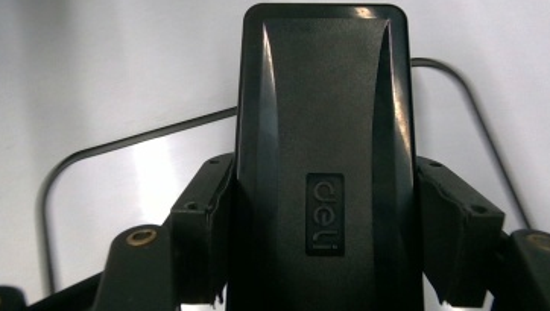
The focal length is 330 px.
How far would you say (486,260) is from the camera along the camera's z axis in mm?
62

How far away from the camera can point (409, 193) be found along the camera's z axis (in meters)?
0.08

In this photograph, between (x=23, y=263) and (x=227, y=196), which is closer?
(x=227, y=196)

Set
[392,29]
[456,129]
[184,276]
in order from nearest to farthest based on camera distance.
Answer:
1. [184,276]
2. [392,29]
3. [456,129]

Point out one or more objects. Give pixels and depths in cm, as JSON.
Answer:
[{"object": "glossy black box", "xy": [322, 123], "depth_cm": 8.2}]

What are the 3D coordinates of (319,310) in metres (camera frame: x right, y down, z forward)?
(0.010, 0.035, 0.074)

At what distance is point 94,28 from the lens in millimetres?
139

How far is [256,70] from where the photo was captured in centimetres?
8.6

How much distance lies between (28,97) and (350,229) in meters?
0.14

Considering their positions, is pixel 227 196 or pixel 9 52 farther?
pixel 9 52

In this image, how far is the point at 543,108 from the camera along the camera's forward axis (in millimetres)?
122

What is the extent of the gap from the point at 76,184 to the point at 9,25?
78mm

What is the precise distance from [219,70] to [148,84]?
0.03 m

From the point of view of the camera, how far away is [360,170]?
7.9 cm

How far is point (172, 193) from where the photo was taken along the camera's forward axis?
0.393ft

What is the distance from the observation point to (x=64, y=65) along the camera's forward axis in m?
0.14

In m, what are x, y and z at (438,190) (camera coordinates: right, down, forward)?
(0.036, 0.008, 0.071)

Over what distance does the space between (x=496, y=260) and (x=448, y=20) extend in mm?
108
